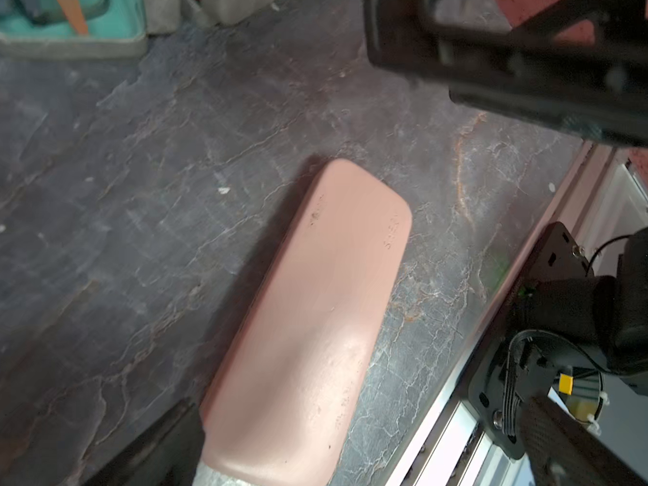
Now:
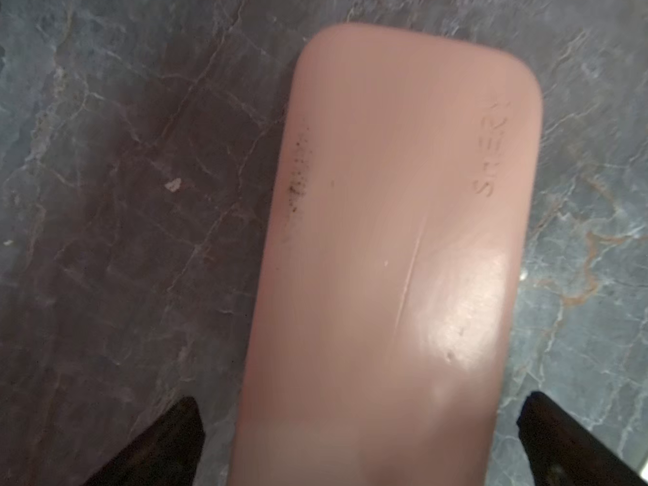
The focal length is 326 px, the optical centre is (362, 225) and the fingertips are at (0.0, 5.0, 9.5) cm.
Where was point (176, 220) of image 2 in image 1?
[219, 210]
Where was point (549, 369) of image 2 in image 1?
[393, 351]
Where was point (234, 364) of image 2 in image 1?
[225, 307]
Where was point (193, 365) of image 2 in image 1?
[198, 300]
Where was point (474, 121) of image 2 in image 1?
[388, 218]
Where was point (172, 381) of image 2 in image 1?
[180, 307]
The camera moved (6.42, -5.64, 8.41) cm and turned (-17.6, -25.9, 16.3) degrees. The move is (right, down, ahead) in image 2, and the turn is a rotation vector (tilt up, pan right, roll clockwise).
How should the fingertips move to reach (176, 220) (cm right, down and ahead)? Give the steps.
Same point in image 1: (219, 210)
Lens distortion: small
Without the rotation = (219, 210) rotated by (17.6, 25.9, -16.3) degrees = (358, 130)
Parallax in x = 358 − 176 = 182 px
Pixels from centre = 358 − 362 = -4 px
Depth = (focal length × move right − pixels from centre × move ahead) / parallax = (326 × 6.42 − (-4) × 8.41) / 182 = (2092.92 − (-33.64)) / 182 = 2126.56 / 182 = 11.7 cm
Right of the camera = (x − centre x) × depth / focal length = (176 − 362) × 11.7 / 326 = -6.7 cm
Down from the camera = (y − centre y) × depth / focal length = (220 − 225) × 11.7 / 326 = -0.2 cm
From the fingertips = (right, down, depth) − fingertips = (-6.7, -0.2, 11.7) − (0.0, 5.0, 9.5) = (-6.7, -5.2, 2.2) cm
Would the fingertips close on that exact spot? no
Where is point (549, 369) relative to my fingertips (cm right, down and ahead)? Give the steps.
Same point in image 1: (393, 351)
Lens distortion: small
Without the rotation = (393, 351) rotated by (17.6, 25.9, -16.3) degrees = (577, 219)
Parallax in y = 219 − 369 = -150 px
Pixels from centre = 219 − 225 = -6 px
Depth = (focal length × move down − pixels from centre × move ahead) / parallax = (326 × (-5.64) − (-6) × 8.41) / (-150) = (-1838.64 − (-50.46)) / (-150) = -1788.18 / (-150) = 11.9 cm
Right of the camera ≈ 6.8 cm
Down from the camera ≈ 4.9 cm
From the fingertips = (right, down, depth) − fingertips = (6.8, 4.9, 11.9) − (0.0, 5.0, 9.5) = (6.8, -0.1, 2.4) cm
Would the fingertips close on that exact spot? no
